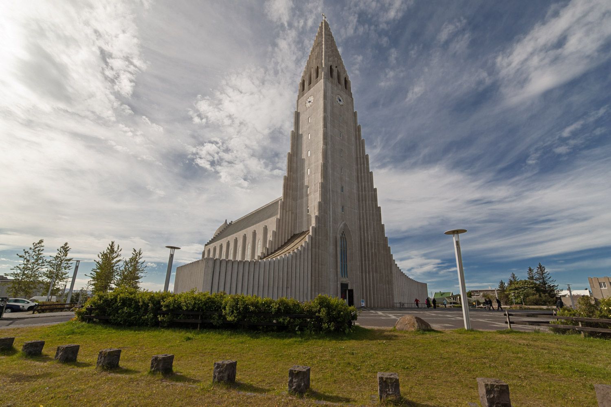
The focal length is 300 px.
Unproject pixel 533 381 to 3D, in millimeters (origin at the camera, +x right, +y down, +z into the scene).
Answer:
(5511, 4292, 7125)

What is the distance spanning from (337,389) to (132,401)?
4.23m

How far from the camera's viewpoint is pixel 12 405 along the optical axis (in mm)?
5621

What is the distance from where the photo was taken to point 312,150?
4319cm

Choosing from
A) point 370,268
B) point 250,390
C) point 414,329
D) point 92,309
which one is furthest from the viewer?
point 370,268

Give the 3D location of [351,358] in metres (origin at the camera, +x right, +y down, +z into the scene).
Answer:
(1.39, 4.70, 8.95)

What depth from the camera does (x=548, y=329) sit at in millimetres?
13672

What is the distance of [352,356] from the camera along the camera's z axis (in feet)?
30.0

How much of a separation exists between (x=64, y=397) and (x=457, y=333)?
13.2 meters

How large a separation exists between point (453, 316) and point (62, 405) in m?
25.3

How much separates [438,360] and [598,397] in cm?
419

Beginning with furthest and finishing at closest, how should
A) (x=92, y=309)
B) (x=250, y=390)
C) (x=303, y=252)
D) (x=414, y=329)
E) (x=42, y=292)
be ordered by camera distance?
(x=42, y=292), (x=303, y=252), (x=92, y=309), (x=414, y=329), (x=250, y=390)

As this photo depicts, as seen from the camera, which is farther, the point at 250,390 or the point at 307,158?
the point at 307,158

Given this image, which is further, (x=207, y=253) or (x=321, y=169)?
(x=207, y=253)

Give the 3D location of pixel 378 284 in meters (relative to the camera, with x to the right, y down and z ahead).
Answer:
(9.94, 11.11, 40.34)

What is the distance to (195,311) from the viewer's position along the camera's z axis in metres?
13.6

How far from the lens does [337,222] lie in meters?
39.6

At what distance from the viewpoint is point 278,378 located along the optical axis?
287 inches

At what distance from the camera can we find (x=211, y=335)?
1224cm

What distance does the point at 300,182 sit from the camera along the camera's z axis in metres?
43.3

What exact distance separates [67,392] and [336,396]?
18.8 ft

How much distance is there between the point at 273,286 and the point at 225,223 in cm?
4894
